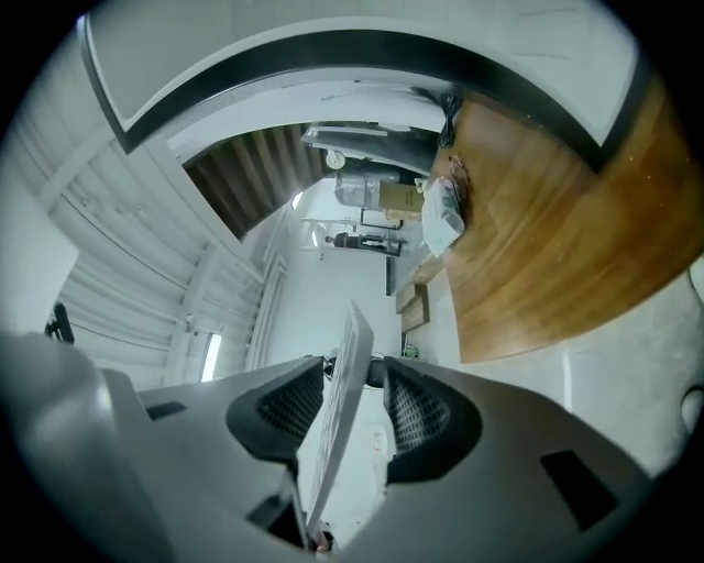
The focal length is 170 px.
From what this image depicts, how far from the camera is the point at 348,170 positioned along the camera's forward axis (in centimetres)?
191.4

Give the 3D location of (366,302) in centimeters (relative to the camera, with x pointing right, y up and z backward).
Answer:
(27.6, -43.0, -314.6)

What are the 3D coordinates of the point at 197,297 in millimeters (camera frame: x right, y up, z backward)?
(-1743, -191, -1467)

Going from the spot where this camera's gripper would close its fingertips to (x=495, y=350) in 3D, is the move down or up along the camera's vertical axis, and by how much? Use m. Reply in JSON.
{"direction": "down", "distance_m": 0.064}

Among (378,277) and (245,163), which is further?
(378,277)

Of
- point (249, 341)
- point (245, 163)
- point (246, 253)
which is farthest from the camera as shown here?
point (249, 341)

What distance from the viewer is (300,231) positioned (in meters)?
3.954

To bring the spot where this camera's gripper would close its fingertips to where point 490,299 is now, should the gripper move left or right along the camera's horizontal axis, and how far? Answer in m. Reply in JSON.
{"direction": "right", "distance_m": 0.252}

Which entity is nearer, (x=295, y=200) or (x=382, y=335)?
(x=382, y=335)

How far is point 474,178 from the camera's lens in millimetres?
276

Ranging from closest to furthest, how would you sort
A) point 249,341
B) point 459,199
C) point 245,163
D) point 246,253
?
point 459,199
point 245,163
point 246,253
point 249,341

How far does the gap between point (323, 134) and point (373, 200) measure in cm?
137.7

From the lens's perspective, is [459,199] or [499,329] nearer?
[499,329]

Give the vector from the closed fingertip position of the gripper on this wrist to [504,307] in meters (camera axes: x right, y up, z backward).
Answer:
(0.250, 0.010, -0.104)

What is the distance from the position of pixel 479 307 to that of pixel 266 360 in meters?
3.322

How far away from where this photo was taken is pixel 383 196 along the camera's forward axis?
165.2cm

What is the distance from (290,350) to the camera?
9.080ft

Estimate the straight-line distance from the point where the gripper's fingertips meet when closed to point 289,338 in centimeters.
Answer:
314.1

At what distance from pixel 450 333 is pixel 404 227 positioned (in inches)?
68.54

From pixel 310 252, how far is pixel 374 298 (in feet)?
5.761

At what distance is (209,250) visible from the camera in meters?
1.697

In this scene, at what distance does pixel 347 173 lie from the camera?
1922 mm

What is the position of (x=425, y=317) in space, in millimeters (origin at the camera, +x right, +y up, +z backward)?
(938, -475, -2019)

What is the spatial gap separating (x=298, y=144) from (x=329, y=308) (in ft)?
9.109

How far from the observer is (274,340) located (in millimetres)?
2833

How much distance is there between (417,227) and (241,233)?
244.8cm

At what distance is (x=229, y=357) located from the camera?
7.187 feet
